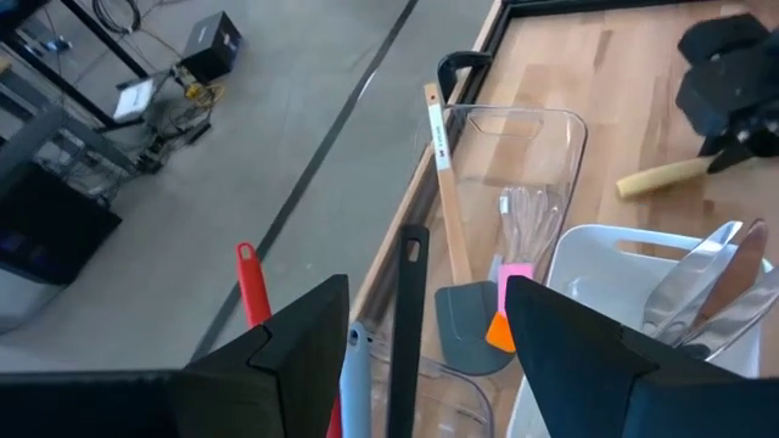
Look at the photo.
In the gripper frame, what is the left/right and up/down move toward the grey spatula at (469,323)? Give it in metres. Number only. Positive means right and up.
+0.059, -0.156

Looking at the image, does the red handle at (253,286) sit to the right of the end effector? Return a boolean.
false

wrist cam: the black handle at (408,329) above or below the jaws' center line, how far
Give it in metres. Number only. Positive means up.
-0.112

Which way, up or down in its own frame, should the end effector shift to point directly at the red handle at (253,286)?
down

